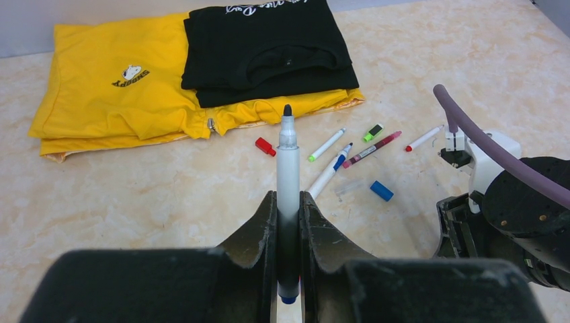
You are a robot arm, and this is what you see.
Q: Tell me how far into the scene the spot at pixel (201, 177) sits, measured from the camera. Give it in cm. Leave out the unit.
A: 41.0
Q: Need to know the nearer one: the spot at pixel (524, 78) or the spot at pixel (301, 132).
A: spot at pixel (301, 132)
Q: Give the range difference of the spot at pixel (427, 17) relative to the spot at pixel (363, 165). Give it in cm. Leave out the unit.
A: 17.7
